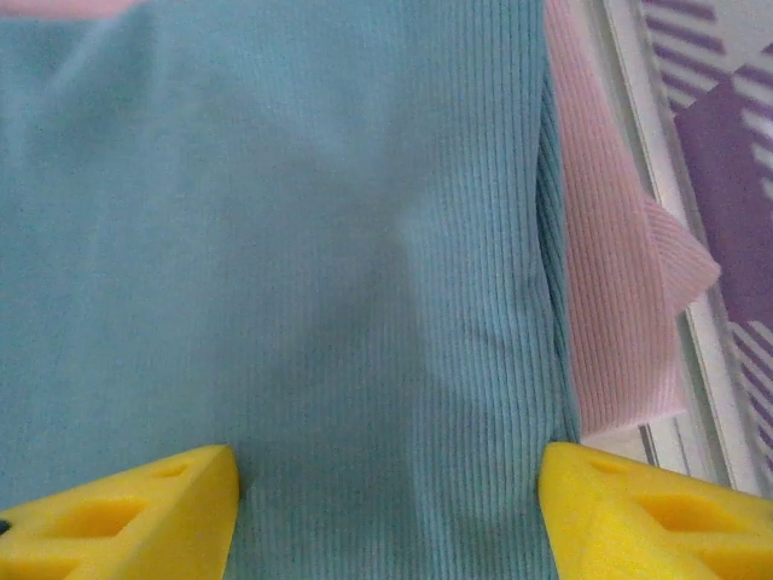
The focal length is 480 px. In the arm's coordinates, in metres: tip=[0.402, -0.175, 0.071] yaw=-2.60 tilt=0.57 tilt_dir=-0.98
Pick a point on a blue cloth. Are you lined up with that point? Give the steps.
Blue cloth: pixel (283, 212)
Going straight down, the gripper lands at: (389, 463)
Offset right in the picture ≈ -0.023 m
Offset up in the picture ≈ 0.055 m
Picture right, in the arm's axes = (cos(yaw), sin(yaw)) = (cos(-2.60), sin(-2.60)) = (-0.857, -0.516)
Picture up, in the arm's axes = (-sin(yaw), cos(yaw)) = (0.516, -0.857)
Move = offset right × picture right + offset up × picture up = -0.023 × (-0.857, -0.516) + 0.055 × (0.516, -0.857) = (0.048, -0.035) m
New position = tip + move = (0.402, -0.175) + (0.048, -0.035) = (0.450, -0.210) m
Length of the move = √(0.048² + (-0.035)²) = 0.059 m
Lined up (within 0.02 m)? 0.059 ≥ 0.02, so no
